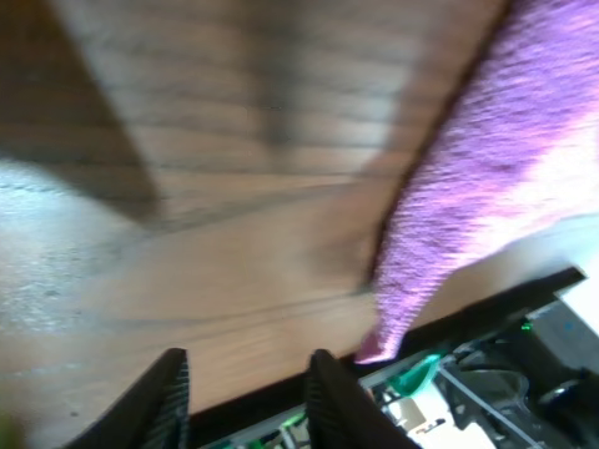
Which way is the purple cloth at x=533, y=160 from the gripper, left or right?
Right.

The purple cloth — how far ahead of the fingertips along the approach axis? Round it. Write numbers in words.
Four centimetres.

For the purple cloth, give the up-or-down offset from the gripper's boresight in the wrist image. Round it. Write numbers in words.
Four centimetres up.

